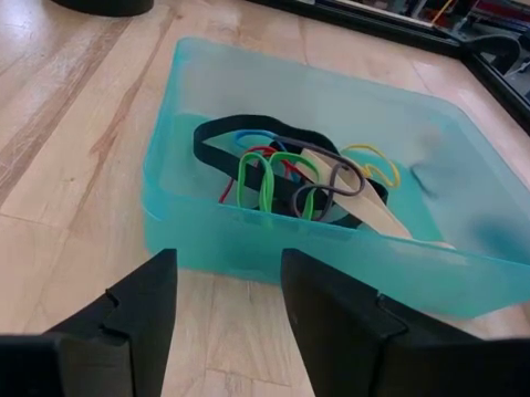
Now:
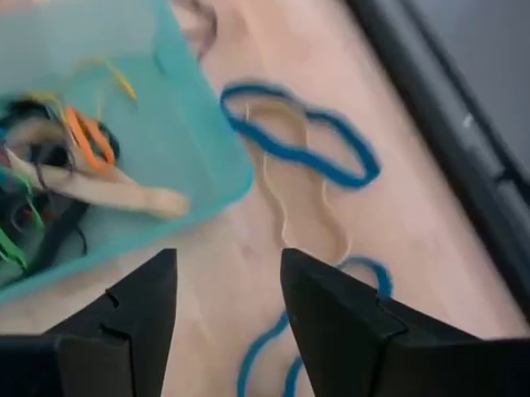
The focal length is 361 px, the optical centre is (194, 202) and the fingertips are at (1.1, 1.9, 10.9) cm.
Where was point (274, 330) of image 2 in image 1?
out of view
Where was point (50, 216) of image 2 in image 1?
[323, 219]
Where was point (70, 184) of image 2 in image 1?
[351, 202]
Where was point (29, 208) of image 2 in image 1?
[309, 195]
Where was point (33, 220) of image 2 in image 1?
[307, 205]
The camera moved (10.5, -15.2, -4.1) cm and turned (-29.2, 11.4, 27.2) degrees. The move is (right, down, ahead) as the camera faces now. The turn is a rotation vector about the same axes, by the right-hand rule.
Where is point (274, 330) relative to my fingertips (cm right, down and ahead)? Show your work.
Same point in image 1: out of view, so can't triangulate
Depth ≈ 27.1 cm
Right of the camera = (x - centre x) · depth / focal length = (274 - 194) · 27.1 / 361 = 6.0 cm
Down from the camera = (y - centre y) · depth / focal length = (330 - 202) · 27.1 / 361 = 9.6 cm
Offset = (right, down, depth) - fingertips = (6.0, 9.6, 27.1) - (1.1, 1.9, 10.9) = (4.9, 7.7, 16.2) cm
Would the fingertips close on that exact spot? no
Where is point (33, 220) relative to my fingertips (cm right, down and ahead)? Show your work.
Same point in image 1: (307, 205)
Lens distortion: small
Corrected for the turn = (307, 205) rotated by (29.2, -11.4, -27.2) degrees = (185, -30)
Parallax in y = -30 - 220 = -250 px
Pixels from centre = -30 - 202 = -232 px
Depth = (focal length · move down - pixels from centre · move ahead) / parallax = (361 · (-15.2) - (-232) · (-4.1)) / (-250) = (-5487.2 - 951.2) / (-250) = -6438.4 / (-250) = 25.8 cm
Right of the camera = (x - centre x) · depth / focal length = (33 - 194) · 25.8 / 361 = -11.5 cm
Down from the camera = (y - centre y) · depth / focal length = (220 - 202) · 25.8 / 361 = 1.3 cm
Offset = (right, down, depth) - fingertips = (-11.5, 1.3, 25.8) - (1.1, 1.9, 10.9) = (-12.6, -0.6, 14.9) cm
Would the fingertips close on that exact spot? no
